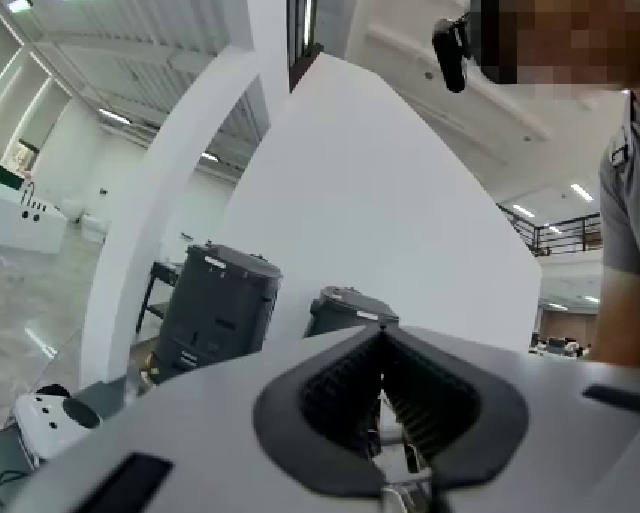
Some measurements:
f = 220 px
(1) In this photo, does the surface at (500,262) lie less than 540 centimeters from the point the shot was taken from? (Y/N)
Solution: Y
